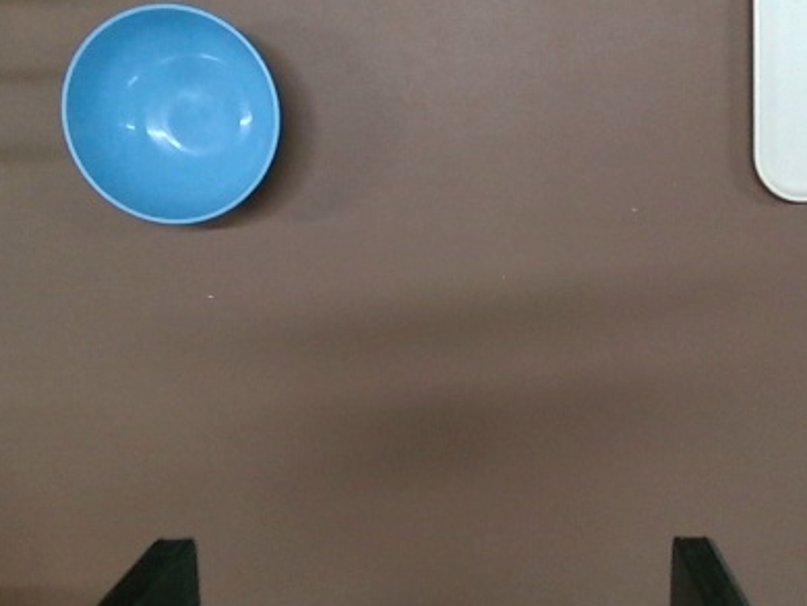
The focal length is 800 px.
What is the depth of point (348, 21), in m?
0.536
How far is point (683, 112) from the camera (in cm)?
54.7
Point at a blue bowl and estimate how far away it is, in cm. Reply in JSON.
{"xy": [168, 112], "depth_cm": 53.1}
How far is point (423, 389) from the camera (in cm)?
57.0
